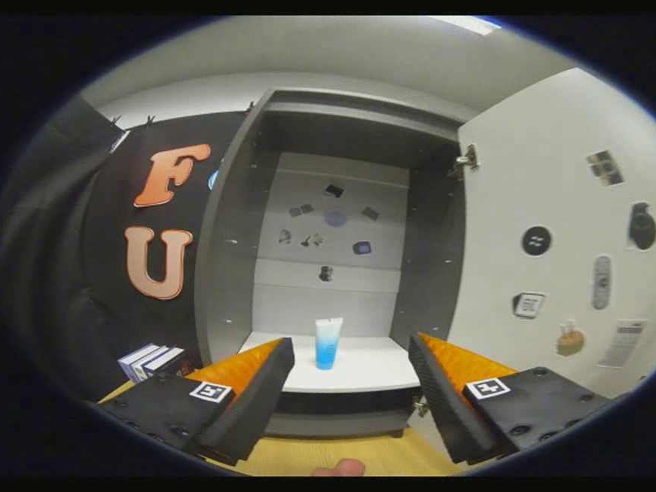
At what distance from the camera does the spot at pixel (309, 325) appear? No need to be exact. 749 millimetres, roughly.
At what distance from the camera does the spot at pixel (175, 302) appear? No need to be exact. 777 millimetres, roughly.
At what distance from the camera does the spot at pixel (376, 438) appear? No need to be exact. 445 millimetres, roughly.
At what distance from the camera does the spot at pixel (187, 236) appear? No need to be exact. 787 millimetres, roughly.
